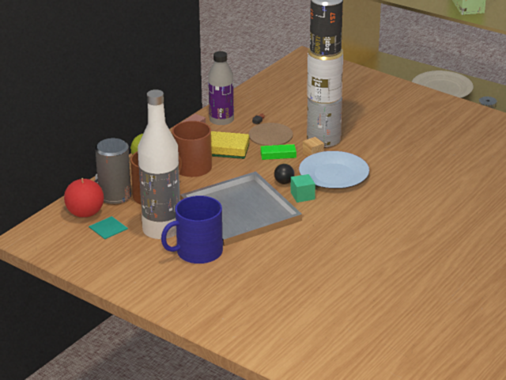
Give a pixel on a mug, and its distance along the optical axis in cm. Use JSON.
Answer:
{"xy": [197, 229], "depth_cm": 258.7}

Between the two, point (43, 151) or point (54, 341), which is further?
point (54, 341)

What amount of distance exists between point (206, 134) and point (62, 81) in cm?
49.0

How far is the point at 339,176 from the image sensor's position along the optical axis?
9.445ft

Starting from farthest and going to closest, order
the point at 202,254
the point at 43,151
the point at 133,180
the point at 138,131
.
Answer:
the point at 138,131 > the point at 43,151 > the point at 133,180 > the point at 202,254

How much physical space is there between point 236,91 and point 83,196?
0.615 meters

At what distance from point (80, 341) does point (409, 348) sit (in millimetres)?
1403

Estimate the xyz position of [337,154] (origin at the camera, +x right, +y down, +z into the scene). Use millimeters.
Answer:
(180, -75, 2936)

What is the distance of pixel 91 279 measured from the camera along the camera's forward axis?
8.489ft

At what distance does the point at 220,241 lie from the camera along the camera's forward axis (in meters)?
2.636

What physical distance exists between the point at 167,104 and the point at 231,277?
108.8 cm

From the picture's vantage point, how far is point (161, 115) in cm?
258.1

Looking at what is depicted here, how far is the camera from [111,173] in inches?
108.54

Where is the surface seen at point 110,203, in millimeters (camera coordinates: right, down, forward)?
(-288, 28, 2797)

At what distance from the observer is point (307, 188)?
279.3 centimetres

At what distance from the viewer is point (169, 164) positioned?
8.582ft

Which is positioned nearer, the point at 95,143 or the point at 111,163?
the point at 111,163

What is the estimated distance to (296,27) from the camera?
5.162 meters

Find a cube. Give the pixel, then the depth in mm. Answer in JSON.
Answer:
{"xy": [303, 188], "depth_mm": 2789}
